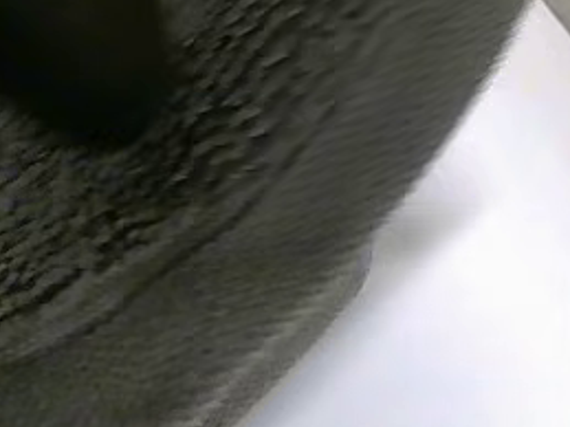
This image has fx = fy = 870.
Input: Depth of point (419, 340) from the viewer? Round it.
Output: 11 inches.
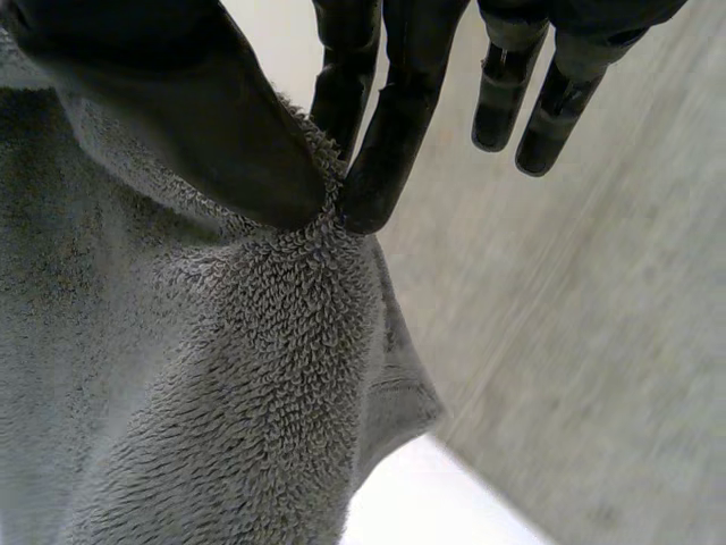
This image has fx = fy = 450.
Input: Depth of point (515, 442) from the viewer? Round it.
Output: 24 inches.
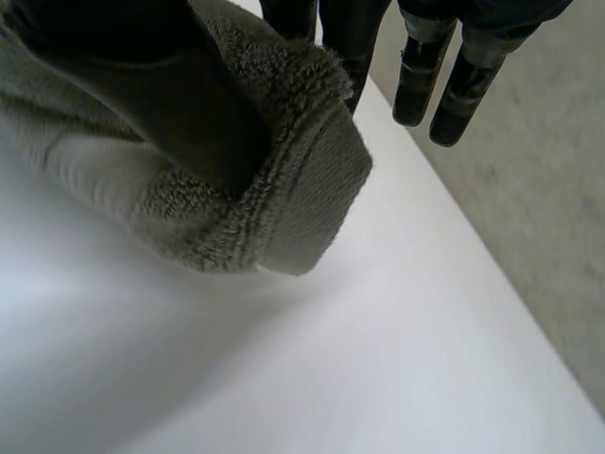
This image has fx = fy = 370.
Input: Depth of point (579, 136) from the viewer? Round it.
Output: 21 inches.
